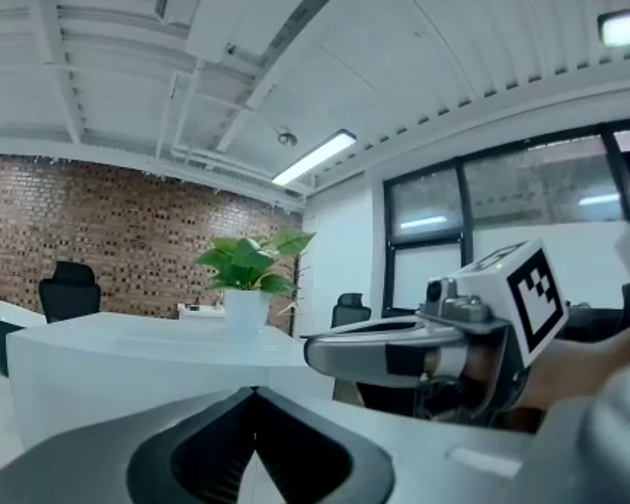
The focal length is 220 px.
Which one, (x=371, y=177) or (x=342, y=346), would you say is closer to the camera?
(x=342, y=346)

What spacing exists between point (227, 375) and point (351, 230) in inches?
110.58

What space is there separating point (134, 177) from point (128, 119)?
71.6cm

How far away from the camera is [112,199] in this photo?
6.258 ft

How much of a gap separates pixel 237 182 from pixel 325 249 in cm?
156.0

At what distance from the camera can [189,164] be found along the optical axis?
2635mm

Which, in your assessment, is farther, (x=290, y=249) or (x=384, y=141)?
(x=384, y=141)

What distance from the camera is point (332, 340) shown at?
0.140 m

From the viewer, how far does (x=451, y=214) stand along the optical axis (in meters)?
2.334

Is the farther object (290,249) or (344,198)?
(344,198)

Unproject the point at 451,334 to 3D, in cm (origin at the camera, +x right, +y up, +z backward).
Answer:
(9.0, -4.9, -13.0)

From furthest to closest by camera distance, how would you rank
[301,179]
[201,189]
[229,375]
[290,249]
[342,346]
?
1. [301,179]
2. [201,189]
3. [290,249]
4. [229,375]
5. [342,346]

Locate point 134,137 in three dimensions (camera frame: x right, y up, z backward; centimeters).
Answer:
(-218.0, 159.7, -211.1)

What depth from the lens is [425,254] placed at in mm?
2498

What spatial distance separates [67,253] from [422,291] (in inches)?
158.17

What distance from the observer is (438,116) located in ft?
6.996

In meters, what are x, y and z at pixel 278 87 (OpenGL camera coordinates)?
(-0.261, 1.546, -1.850)

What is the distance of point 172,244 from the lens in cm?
233.8

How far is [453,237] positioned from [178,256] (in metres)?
3.117

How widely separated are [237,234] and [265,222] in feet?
1.681

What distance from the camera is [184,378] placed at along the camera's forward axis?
0.635 ft

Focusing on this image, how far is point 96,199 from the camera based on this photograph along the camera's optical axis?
177.7 centimetres

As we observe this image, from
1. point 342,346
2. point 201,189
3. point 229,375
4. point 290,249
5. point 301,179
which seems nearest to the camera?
point 342,346
